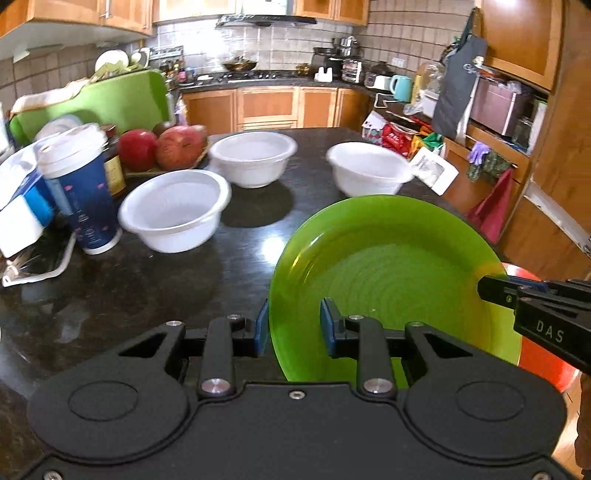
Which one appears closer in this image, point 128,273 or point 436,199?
point 128,273

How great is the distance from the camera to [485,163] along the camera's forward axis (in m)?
1.231

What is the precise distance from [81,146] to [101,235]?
116mm

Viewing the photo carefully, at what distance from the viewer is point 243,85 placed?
2158mm

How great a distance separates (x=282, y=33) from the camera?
2.370 meters

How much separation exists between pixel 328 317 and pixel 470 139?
1.705 m

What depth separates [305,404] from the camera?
56mm

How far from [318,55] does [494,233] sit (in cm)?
253.0

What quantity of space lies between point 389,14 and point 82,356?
10.234ft

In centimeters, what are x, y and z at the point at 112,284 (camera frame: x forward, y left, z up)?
(25.4, 20.7, -4.7)

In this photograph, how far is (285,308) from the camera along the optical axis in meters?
0.163

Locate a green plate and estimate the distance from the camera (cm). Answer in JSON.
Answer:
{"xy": [388, 266], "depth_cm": 19.3}

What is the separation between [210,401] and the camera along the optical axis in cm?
5.6

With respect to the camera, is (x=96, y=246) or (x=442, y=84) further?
(x=442, y=84)

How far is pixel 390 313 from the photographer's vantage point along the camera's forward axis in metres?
0.172

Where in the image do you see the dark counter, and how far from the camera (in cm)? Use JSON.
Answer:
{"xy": [147, 291], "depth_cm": 25.4}

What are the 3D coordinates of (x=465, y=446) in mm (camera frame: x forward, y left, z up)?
(35, -33, -41)

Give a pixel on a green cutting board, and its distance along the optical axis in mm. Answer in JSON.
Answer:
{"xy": [110, 103], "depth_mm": 437}

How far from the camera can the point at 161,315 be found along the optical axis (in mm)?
235

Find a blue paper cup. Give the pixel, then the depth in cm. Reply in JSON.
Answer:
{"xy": [81, 192], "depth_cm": 22.7}

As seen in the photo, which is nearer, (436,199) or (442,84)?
(436,199)
